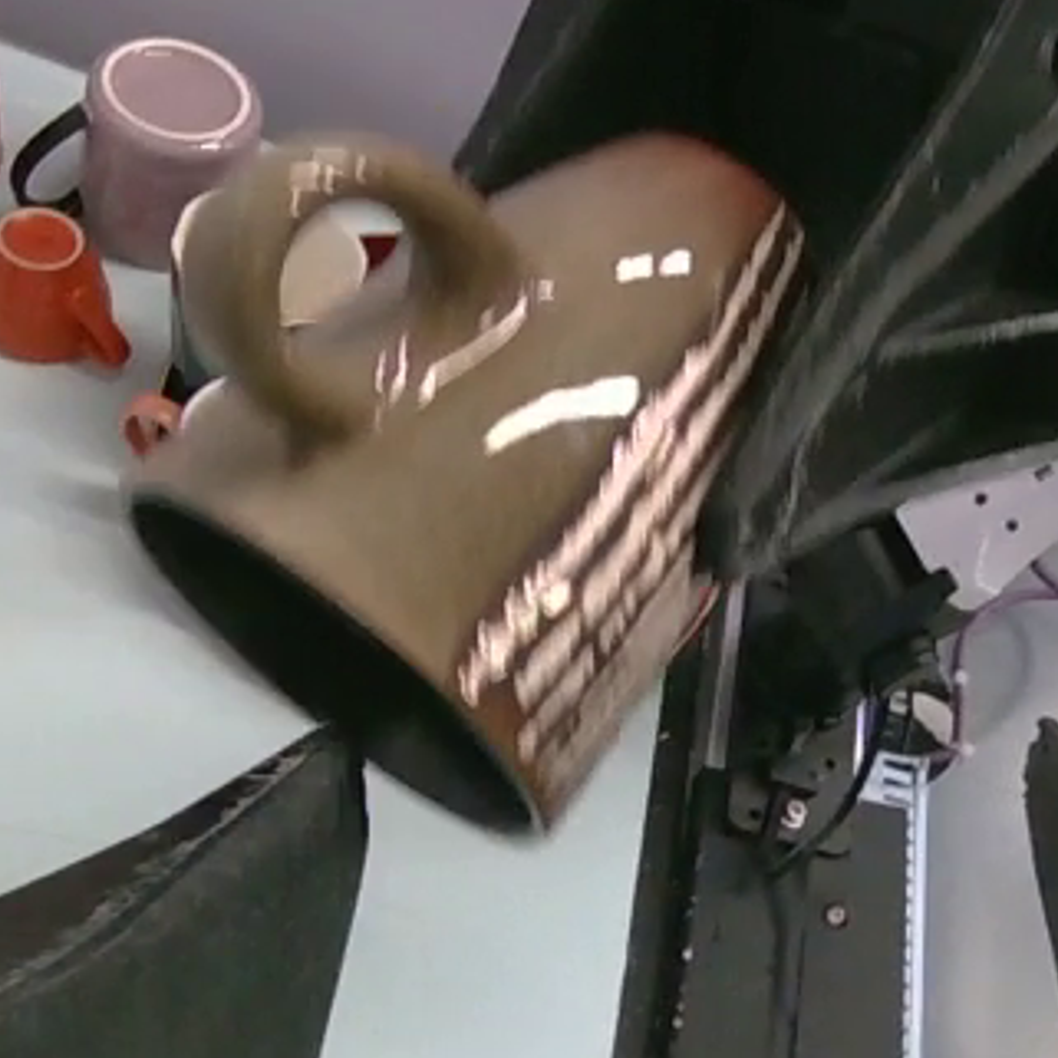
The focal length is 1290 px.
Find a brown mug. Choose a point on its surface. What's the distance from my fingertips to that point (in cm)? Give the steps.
Where the fingertips would meet: at (693, 737), depth: about 14.9 cm
Brown mug: at (430, 496), depth: about 13.6 cm
Forward = object depth - fingertip depth = 13.6 - 14.9 = -1.3 cm
Right of the fingertips: about -2.7 cm
Down from the fingertips: about -2.7 cm
Straight-line distance = sqrt(forward^2 + right^2 + down^2) = sqrt((-1.3)^2 + (-2.7)^2 + (-2.7)^2) = 4.0 cm
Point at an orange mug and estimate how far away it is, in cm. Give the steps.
Location: (44, 304)
Opposite edges: (51, 212), (51, 360)
Size in pixels = 360 - 212 = 148 px
Physical size: about 7.0 cm
Distance = focal length * physical size / size in pixels = 1290 * 7.0 / 148 = 61.0 cm
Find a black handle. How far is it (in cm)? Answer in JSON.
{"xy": [64, 123], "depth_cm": 63.2}
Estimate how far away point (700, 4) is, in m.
0.22
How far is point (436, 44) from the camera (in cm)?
76.8
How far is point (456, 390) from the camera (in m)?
0.14
